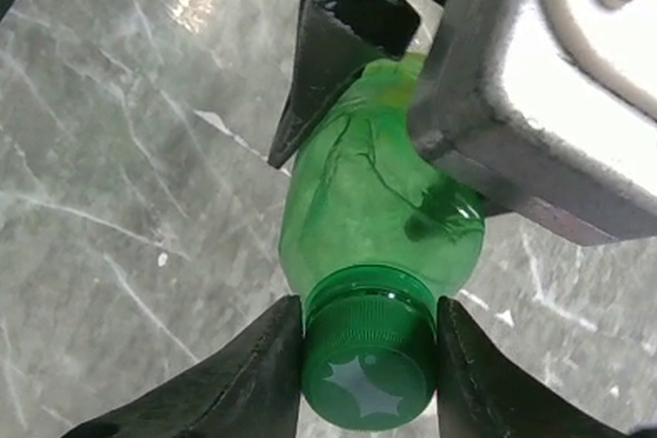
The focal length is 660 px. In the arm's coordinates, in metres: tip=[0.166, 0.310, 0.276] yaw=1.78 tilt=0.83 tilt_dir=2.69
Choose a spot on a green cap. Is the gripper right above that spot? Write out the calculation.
Green cap: at (367, 373)
Going straight down, the gripper lands at: (367, 313)
Error right in the image ≈ -0.008 m
Error up in the image ≈ -0.008 m
Image right, in the arm's axes = (cos(yaw), sin(yaw)) = (cos(1.78), sin(1.78)) = (-0.208, 0.978)
Image up, in the arm's axes = (-sin(yaw), cos(yaw)) = (-0.978, -0.208)
Move = error right * image right + error up * image up = -0.008 * (-0.208, 0.978) + (-0.008) * (-0.978, -0.208) = (0.009, -0.006) m
Goal = tip + move = (0.166, 0.310) + (0.009, -0.006) = (0.175, 0.304) m
Length of the move = sqrt(0.009^2 + (-0.006)^2) = 0.011 m
Lined up (within 0.02 m)? 0.011 < 0.02, so yes
